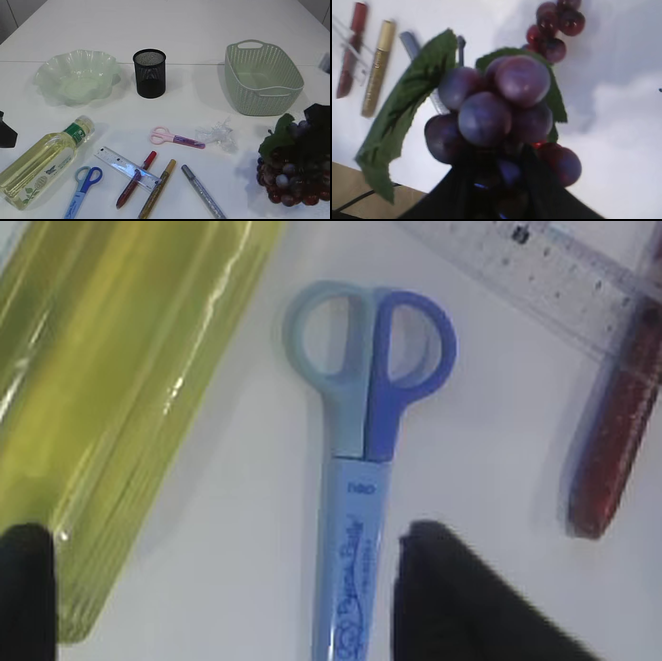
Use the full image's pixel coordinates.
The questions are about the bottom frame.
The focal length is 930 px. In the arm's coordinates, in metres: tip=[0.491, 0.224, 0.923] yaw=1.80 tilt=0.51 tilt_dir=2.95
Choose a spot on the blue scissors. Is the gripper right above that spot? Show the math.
Blue scissors: pixel (362, 431)
Going straight down, the gripper lands at: (122, 513)
Error right in the picture ≈ 0.079 m
Error up in the picture ≈ 0.019 m
Picture right, in the arm's axes = (cos(yaw), sin(yaw)) = (cos(1.80), sin(1.80)) = (-0.227, 0.974)
Picture up, in the arm's axes = (-sin(yaw), cos(yaw)) = (-0.974, -0.227)
Move = error right * picture right + error up * picture up = 0.079 * (-0.227, 0.974) + 0.019 * (-0.974, -0.227) = (-0.036, 0.073) m
Target = tip + move = (0.491, 0.224) + (-0.036, 0.073) = (0.455, 0.297) m
Length of the move = sqrt((-0.036)^2 + 0.073^2) = 0.081 m
Lined up (within 0.02 m)? 0.081 >= 0.02, so no
